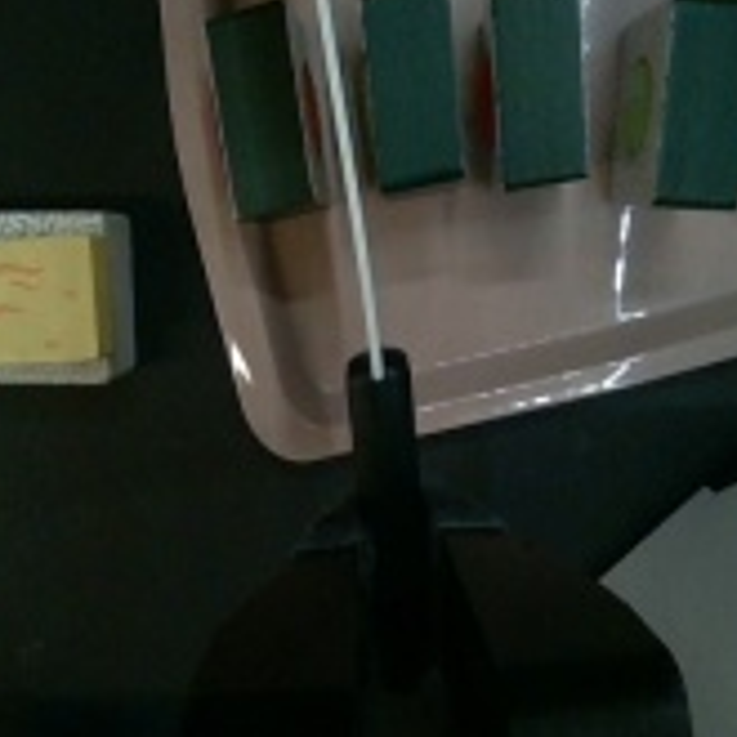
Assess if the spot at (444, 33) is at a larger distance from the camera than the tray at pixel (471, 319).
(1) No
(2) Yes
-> 1
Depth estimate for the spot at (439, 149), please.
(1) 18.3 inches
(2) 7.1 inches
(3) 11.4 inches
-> 2
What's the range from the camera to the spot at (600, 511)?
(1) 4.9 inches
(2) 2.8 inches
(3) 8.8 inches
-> 3
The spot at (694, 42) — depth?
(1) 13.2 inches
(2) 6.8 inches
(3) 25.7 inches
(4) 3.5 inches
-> 2
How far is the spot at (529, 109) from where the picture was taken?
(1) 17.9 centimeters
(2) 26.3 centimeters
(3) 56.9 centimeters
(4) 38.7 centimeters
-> 1
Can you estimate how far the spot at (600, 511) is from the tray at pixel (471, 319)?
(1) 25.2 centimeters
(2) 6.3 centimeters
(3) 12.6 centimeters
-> 2
